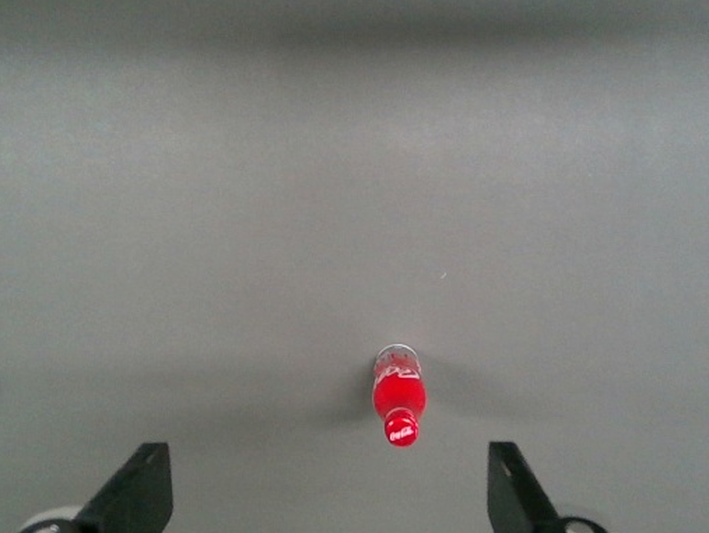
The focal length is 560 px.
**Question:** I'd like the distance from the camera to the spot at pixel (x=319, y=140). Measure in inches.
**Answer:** 24.0 inches.

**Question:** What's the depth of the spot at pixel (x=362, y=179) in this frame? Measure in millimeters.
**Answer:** 615 millimeters.

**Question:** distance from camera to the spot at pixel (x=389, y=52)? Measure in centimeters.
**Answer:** 59.5 centimeters.

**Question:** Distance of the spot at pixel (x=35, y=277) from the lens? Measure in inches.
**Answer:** 25.4 inches.

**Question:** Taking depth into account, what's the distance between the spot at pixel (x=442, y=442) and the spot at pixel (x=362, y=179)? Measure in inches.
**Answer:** 12.6 inches.

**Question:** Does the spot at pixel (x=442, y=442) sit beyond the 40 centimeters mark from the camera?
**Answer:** Yes.

